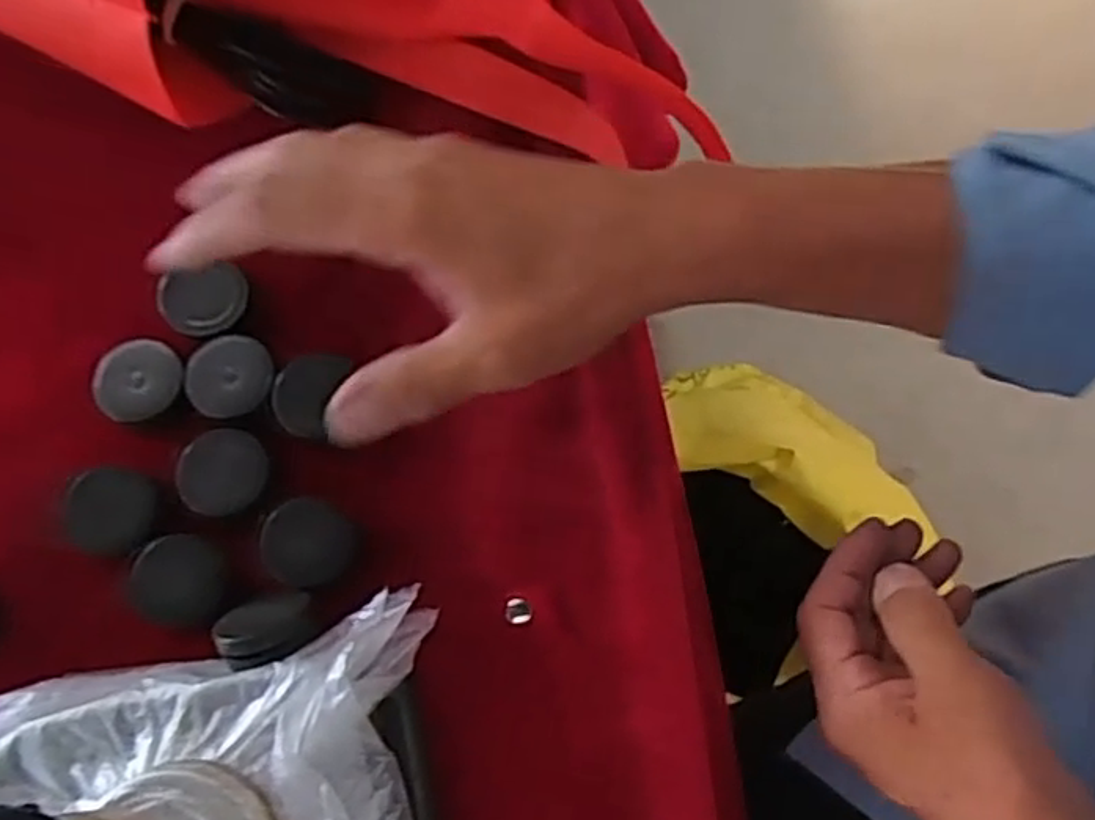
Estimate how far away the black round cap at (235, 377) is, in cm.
34.7
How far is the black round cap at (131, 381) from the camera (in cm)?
34.2
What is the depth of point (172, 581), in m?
0.327
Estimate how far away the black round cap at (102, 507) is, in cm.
33.3
